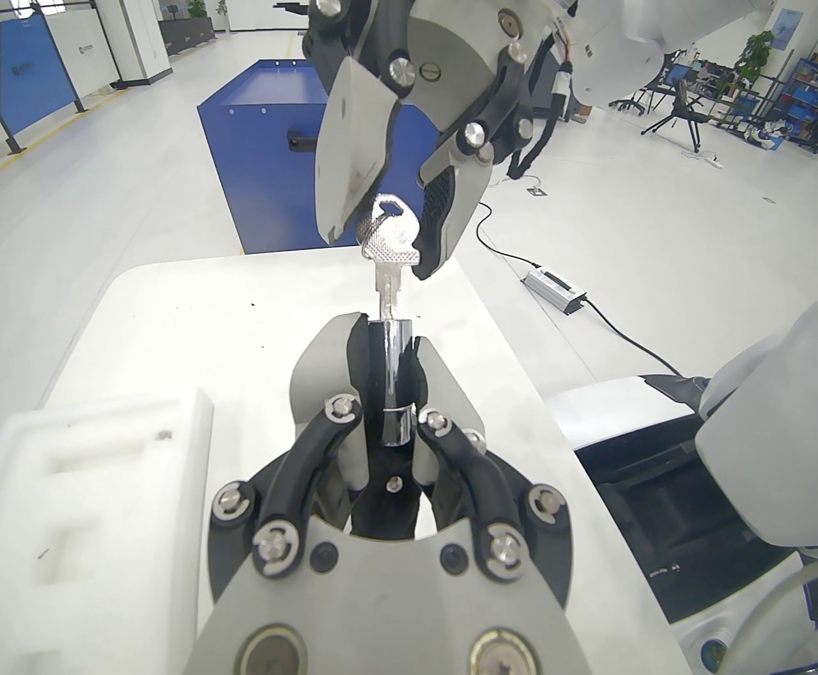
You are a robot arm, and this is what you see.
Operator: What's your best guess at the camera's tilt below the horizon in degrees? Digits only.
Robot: 47
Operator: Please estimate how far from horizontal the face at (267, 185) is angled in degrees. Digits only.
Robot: 88
